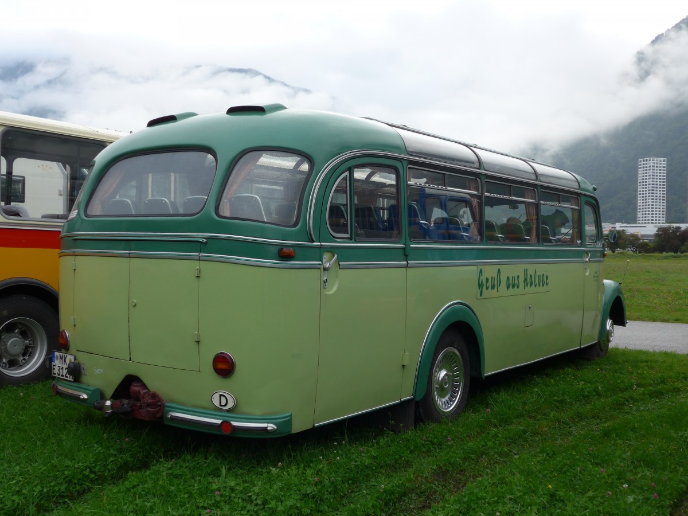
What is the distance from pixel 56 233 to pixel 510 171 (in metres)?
4.84

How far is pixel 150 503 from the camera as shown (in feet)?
13.7

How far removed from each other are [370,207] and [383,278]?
55 centimetres

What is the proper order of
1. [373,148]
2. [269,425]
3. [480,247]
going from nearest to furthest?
[269,425] < [373,148] < [480,247]

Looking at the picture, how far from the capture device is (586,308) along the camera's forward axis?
29.8 ft

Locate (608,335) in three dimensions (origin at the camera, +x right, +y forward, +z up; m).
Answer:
(3.71, 9.77, -1.08)

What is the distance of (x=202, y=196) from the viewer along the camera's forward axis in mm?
4840

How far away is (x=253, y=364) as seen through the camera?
14.8 feet

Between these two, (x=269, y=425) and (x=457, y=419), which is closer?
(x=269, y=425)

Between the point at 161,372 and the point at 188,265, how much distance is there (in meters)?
0.80

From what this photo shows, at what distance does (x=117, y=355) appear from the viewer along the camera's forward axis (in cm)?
508

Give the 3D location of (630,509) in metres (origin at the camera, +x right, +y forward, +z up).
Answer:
(1.73, 4.22, -1.52)

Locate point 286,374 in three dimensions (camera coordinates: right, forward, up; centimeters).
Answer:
(-38, 455, -76)

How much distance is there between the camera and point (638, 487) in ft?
15.1

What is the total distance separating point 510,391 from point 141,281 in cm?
424

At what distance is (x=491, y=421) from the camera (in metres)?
6.23

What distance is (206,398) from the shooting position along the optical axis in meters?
4.64

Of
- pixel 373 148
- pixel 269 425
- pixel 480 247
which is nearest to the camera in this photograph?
pixel 269 425

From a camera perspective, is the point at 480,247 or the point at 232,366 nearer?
the point at 232,366

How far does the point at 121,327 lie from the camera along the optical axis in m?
5.04

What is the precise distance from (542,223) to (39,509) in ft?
19.5

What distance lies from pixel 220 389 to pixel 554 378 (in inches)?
192

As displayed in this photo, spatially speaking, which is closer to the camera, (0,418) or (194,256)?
(194,256)
